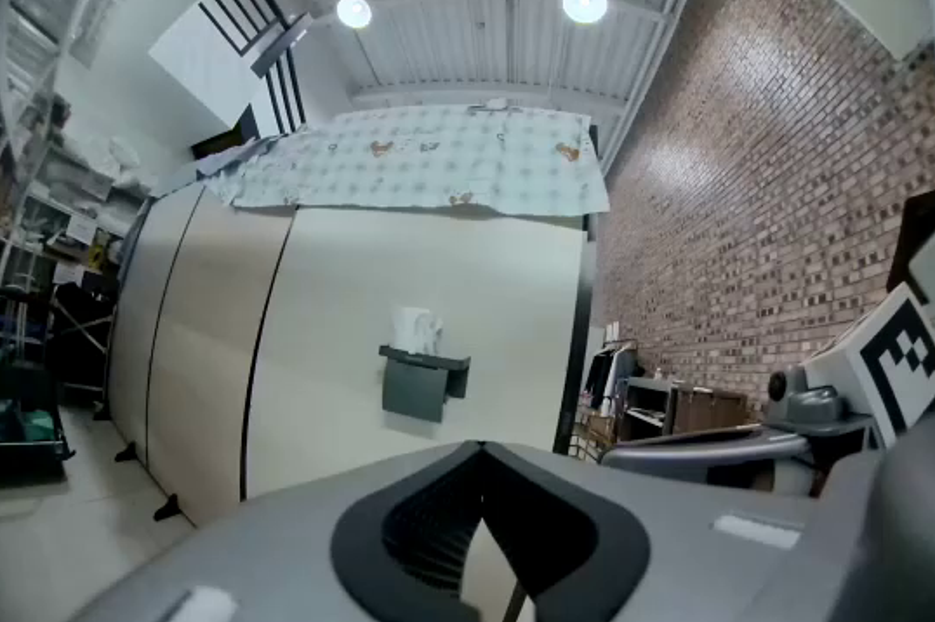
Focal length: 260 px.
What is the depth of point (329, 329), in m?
0.650
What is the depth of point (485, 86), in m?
4.114
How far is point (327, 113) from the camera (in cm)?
372.6
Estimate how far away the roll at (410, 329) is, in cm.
57.0
